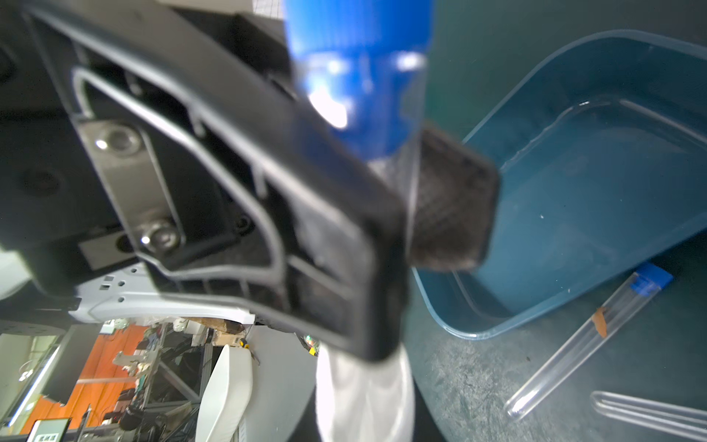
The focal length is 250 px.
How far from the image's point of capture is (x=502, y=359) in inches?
9.29

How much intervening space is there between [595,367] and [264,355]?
0.66m

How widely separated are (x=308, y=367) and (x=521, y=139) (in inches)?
19.08

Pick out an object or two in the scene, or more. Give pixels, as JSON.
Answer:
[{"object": "white cloth", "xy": [363, 394]}]

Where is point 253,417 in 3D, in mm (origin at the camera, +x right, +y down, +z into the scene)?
(-252, 442, 581)

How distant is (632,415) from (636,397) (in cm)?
1.2

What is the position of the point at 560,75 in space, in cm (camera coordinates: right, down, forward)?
(18.2, -12.0, 22.5)

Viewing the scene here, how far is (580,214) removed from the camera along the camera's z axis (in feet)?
0.73

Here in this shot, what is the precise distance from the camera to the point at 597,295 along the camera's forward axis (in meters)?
0.20

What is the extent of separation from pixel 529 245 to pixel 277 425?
0.55m

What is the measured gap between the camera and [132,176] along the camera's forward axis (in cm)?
5.8

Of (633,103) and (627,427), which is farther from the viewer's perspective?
(633,103)

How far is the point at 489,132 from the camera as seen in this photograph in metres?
0.26

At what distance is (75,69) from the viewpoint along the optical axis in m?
0.05

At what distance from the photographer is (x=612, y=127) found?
8.72 inches

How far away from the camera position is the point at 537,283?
232 millimetres

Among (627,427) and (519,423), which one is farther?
(519,423)

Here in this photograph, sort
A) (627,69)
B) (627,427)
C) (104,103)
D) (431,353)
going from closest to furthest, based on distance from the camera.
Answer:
(104,103) → (627,427) → (627,69) → (431,353)
